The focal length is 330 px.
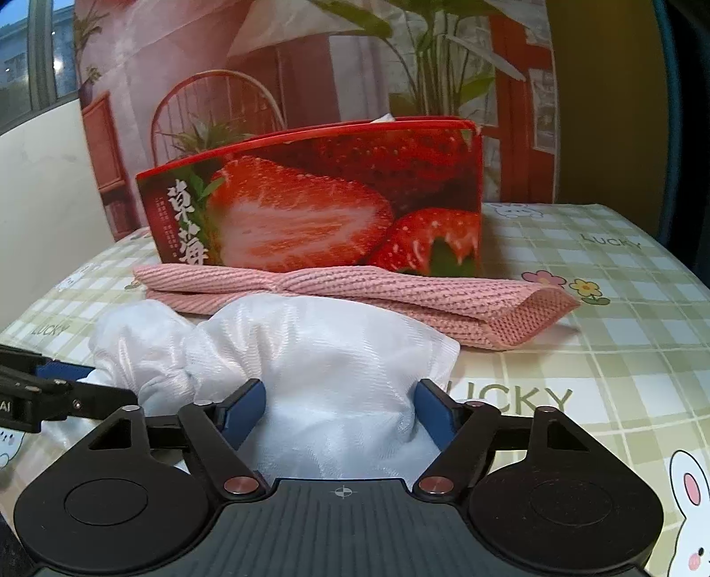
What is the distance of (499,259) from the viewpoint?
29.1 centimetres

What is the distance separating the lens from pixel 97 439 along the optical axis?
0.06 metres

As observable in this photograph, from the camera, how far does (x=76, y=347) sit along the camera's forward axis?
0.25 m

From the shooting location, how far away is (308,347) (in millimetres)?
135

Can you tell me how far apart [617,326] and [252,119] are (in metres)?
0.69

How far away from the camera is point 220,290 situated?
243 mm

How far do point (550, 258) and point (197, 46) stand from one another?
0.78 metres

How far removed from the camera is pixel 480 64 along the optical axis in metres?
0.40

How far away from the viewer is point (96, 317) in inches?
11.79

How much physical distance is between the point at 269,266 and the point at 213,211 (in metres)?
0.07

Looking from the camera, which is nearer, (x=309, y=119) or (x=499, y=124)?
(x=499, y=124)

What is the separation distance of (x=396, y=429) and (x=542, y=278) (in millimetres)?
219

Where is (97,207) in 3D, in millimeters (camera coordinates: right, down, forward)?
(-893, -371, 922)

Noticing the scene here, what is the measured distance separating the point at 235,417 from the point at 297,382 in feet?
0.12

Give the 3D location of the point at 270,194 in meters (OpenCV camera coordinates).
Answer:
(-0.055, -0.086, 0.235)

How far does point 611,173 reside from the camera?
423mm

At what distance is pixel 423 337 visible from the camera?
154mm

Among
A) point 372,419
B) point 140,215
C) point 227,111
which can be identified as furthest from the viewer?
point 140,215

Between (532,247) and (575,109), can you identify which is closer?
(532,247)

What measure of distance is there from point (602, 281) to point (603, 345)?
10.0 cm

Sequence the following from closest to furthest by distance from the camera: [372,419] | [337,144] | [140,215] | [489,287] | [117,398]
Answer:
[372,419]
[117,398]
[489,287]
[337,144]
[140,215]

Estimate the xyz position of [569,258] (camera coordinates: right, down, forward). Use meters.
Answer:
(0.228, -0.051, 0.277)

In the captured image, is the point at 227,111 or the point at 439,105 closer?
the point at 439,105
